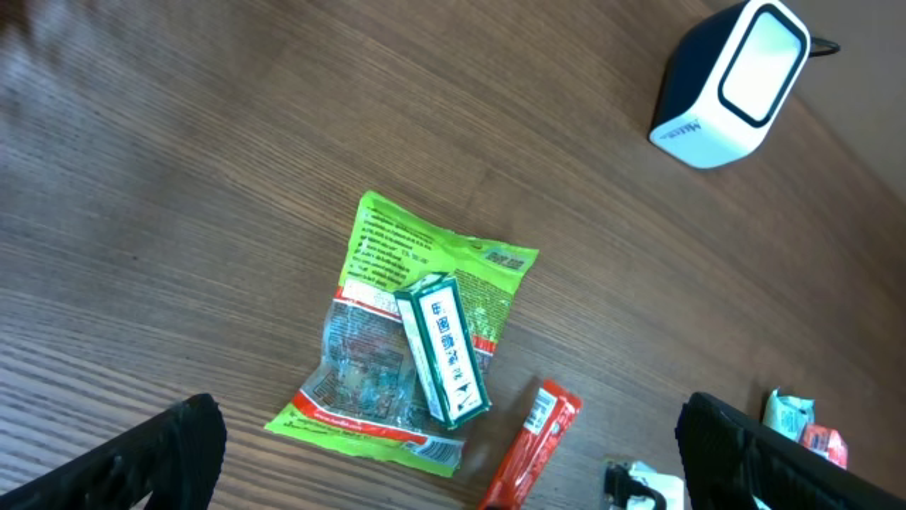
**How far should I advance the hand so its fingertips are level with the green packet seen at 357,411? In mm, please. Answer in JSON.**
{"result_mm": 140}

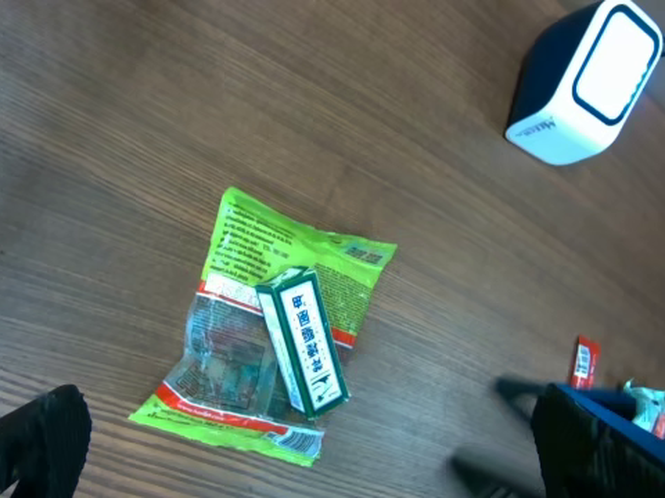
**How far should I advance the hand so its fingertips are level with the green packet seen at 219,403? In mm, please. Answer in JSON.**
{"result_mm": 140}

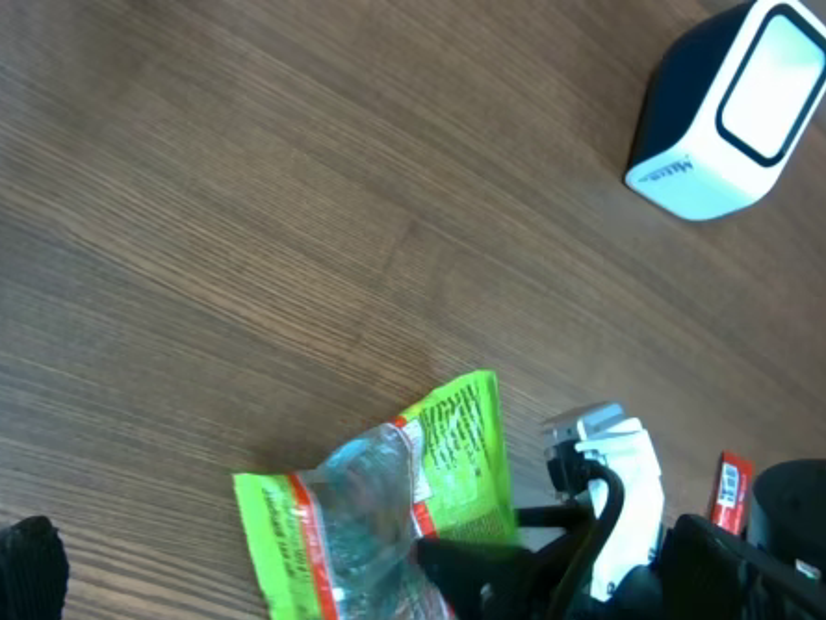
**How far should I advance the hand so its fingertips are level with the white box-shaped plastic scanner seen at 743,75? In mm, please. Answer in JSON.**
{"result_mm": 334}

